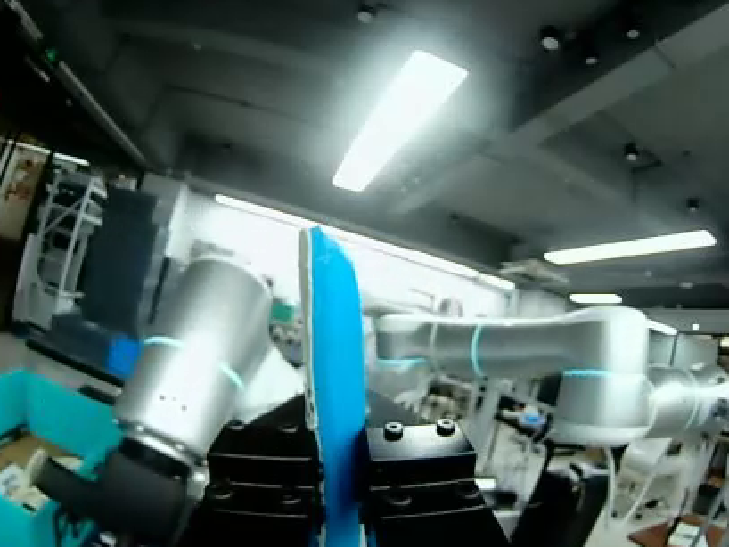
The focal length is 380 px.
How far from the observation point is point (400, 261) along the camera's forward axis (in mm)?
4984

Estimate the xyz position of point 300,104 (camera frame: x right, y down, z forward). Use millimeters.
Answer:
(-558, -1504, 3084)

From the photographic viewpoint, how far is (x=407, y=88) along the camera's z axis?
5.753 feet

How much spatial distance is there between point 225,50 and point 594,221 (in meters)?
3.986

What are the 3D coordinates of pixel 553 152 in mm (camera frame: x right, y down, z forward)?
(1507, -933, 2607)

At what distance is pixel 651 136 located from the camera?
2.216 metres

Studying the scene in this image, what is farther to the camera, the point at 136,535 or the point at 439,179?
the point at 439,179

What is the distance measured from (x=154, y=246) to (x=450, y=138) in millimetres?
2475

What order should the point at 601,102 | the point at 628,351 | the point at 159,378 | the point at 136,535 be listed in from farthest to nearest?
the point at 601,102 > the point at 628,351 > the point at 159,378 > the point at 136,535

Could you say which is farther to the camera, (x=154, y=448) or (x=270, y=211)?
(x=270, y=211)

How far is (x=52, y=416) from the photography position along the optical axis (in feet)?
1.733

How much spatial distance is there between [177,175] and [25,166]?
2041mm

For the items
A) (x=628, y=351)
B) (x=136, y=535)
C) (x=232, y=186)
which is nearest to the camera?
(x=136, y=535)

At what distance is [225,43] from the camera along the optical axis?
7.874ft

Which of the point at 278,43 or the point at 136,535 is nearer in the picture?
the point at 136,535

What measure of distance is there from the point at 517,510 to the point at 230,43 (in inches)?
146.09

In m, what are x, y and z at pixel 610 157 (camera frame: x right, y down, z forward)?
(2.195, -0.985, 2.708)

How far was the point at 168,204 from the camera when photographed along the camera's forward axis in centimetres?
435.1

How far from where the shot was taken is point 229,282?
0.319 metres

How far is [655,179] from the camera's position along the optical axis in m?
2.729

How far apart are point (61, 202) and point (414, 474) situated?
14.583ft

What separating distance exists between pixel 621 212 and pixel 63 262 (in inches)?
221.52

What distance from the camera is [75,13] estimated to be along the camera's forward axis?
5.864 ft
